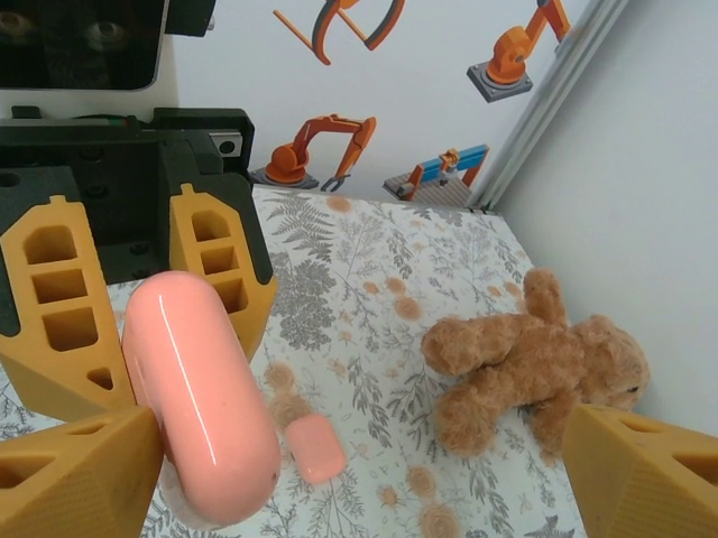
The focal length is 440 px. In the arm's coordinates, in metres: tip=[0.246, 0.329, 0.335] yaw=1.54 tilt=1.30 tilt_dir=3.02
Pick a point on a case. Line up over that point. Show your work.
Case: pixel (202, 404)
Where the gripper would land: below the picture
Error right in the picture ≈ -0.033 m
Error up in the picture ≈ 0.001 m
Picture right, in the arm's axes = (cos(yaw), sin(yaw)) = (cos(1.54), sin(1.54)) = (0.031, 1.000)
Picture up, in the arm's axes = (-sin(yaw), cos(yaw)) = (-1.000, 0.031)
Move = error right * picture right + error up * picture up = -0.033 * (0.031, 1.000) + 0.001 * (-1.000, 0.031) = (-0.002, -0.033) m
Target = tip + move = (0.246, 0.329) + (-0.002, -0.033) = (0.244, 0.296) m
Distance to move = sqrt((-0.002)^2 + (-0.033)^2) = 0.033 m
Already lined up (within 0.02 m)? 0.033 >= 0.02, so no
